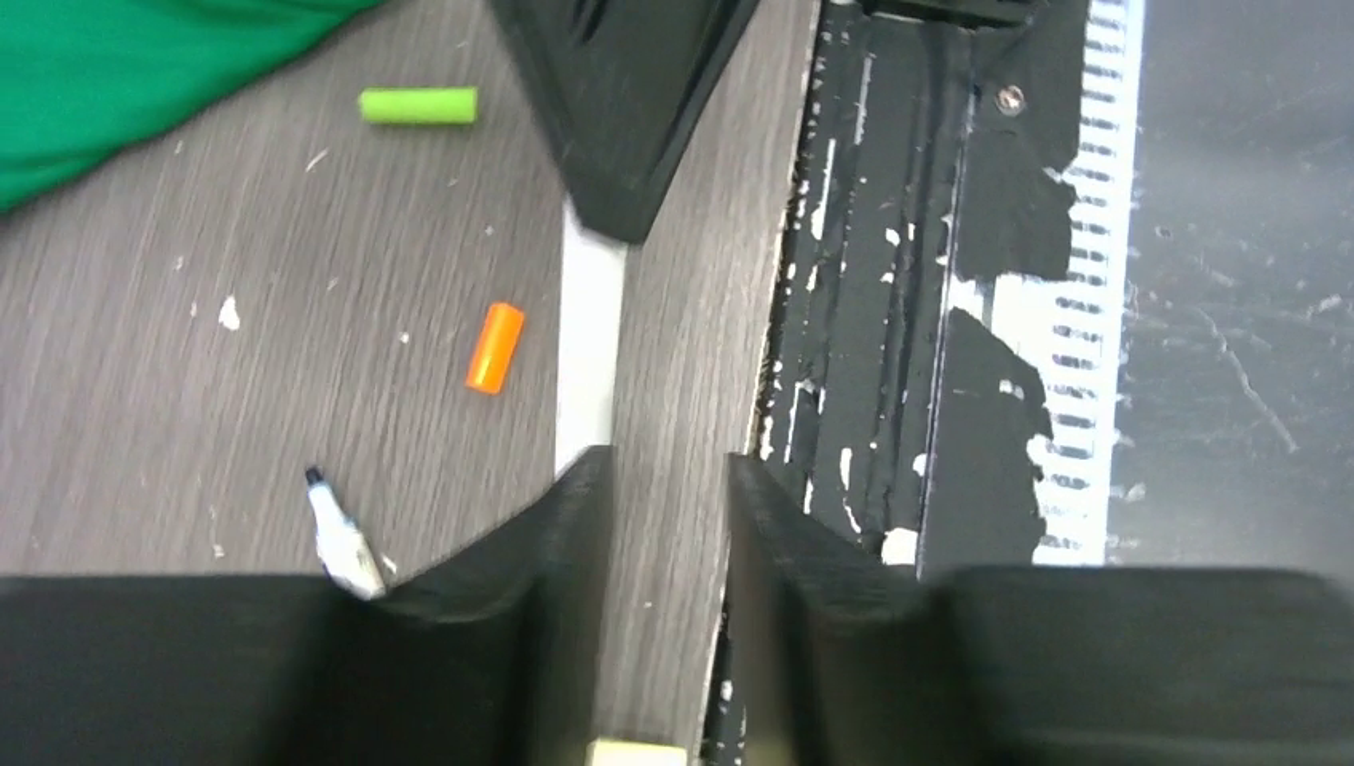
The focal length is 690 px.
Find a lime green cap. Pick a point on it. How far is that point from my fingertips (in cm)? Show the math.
Where the fingertips would meet: at (665, 470), depth ≈ 14.9 cm
Lime green cap: at (391, 104), depth ≈ 24.5 cm
Ahead = object depth - fingertip depth = 24.5 - 14.9 = 9.6 cm
Right of the fingertips ≈ -9.9 cm
Down from the fingertips ≈ -11.9 cm
Straight-line distance = √(ahead² + right² + down²) = √(9.6² + (-9.9)² + (-11.9)²) = 18.2 cm
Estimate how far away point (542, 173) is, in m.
0.26
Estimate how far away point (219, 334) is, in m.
0.24
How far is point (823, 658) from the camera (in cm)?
4.8
